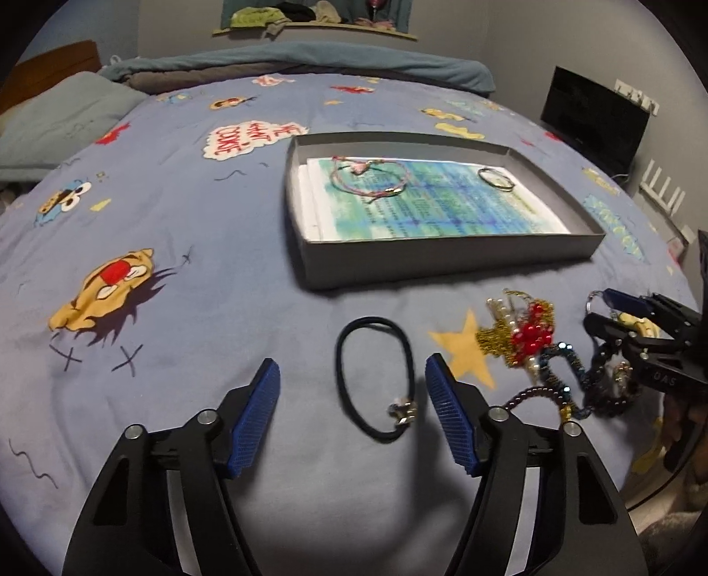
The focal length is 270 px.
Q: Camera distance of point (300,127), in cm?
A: 35.9 cm.
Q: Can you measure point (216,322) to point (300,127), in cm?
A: 34.4 cm.
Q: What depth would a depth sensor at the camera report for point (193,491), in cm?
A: 4.0 cm.
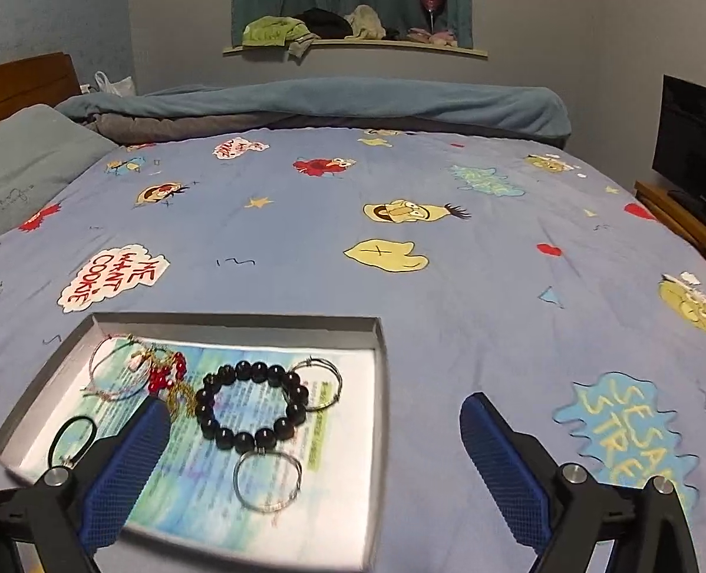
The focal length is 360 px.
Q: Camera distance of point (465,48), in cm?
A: 182.0 cm.
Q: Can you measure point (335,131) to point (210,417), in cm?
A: 96.0 cm.
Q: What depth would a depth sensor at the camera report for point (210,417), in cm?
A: 23.7 cm.
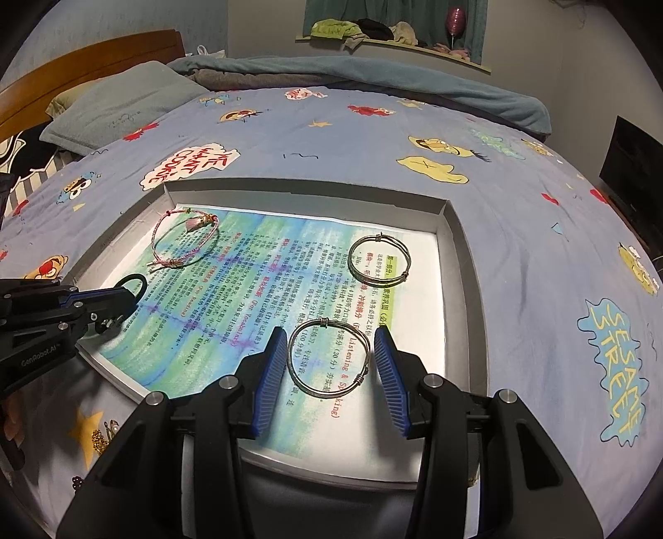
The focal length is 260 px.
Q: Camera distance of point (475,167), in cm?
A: 33.8 cm.
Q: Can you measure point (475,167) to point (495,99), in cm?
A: 78.0 cm.
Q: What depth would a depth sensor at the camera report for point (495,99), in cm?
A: 69.1 cm.
